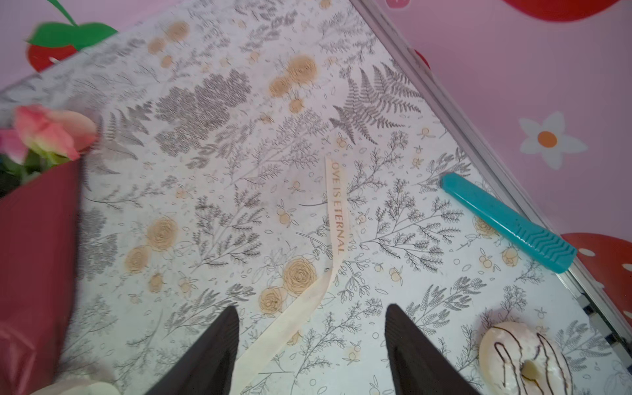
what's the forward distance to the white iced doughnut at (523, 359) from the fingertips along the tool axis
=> 4.8 cm
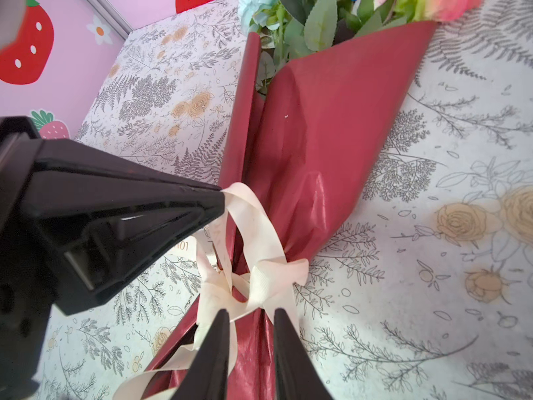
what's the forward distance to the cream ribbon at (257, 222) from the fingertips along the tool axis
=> 4.7 cm
